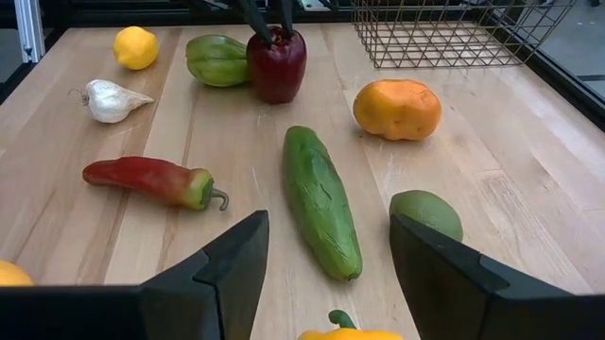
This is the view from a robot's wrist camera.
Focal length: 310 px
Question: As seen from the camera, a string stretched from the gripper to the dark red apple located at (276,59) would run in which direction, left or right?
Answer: left

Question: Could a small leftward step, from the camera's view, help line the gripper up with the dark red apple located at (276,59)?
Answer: yes

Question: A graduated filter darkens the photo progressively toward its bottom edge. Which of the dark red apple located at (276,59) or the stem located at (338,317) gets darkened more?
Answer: the stem

